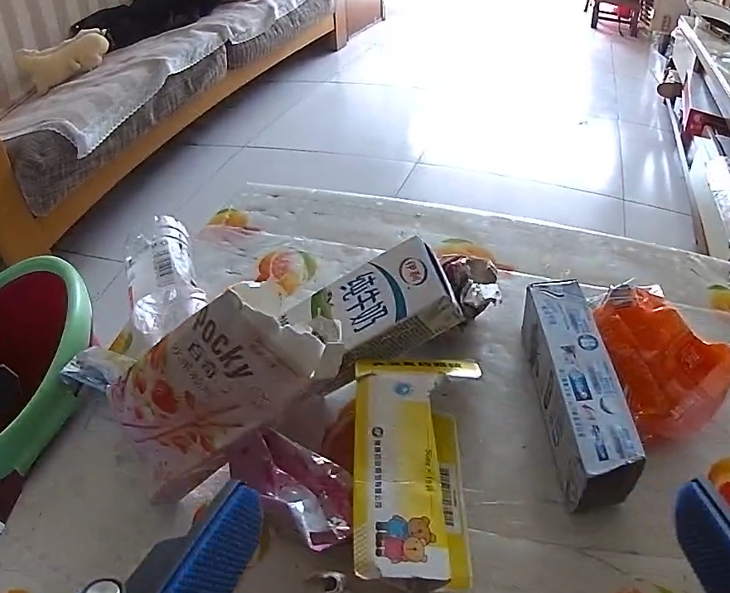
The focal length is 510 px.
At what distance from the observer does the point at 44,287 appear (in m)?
0.448

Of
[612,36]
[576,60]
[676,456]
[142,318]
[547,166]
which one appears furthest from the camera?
[612,36]

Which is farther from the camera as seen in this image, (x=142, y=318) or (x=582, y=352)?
(x=142, y=318)

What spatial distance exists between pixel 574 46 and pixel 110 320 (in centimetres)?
251.2

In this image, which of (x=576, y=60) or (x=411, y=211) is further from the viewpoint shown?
(x=576, y=60)

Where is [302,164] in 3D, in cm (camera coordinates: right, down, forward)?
(-19.6, -39.1, 148.6)

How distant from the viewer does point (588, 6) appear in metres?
2.932

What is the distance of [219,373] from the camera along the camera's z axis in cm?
23.0

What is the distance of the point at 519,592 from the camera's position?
23.0cm

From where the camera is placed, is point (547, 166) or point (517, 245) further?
point (547, 166)

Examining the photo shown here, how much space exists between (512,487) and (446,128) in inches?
58.67

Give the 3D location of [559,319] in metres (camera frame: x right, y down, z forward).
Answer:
(0.122, 0.014, 0.305)

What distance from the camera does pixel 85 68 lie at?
1347mm

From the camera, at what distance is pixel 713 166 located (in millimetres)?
897

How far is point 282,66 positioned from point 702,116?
5.931 feet

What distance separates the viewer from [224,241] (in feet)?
1.575

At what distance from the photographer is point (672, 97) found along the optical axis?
153.9 cm

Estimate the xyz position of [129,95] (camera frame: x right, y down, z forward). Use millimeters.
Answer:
(-655, -538, 1199)

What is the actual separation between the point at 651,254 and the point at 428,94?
5.194 feet

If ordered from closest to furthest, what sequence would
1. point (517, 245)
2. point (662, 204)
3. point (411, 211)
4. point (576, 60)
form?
point (517, 245)
point (411, 211)
point (662, 204)
point (576, 60)

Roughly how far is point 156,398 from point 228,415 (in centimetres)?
5.2

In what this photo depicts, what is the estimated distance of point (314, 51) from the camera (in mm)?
2354

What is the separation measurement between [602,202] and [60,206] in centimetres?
141.8
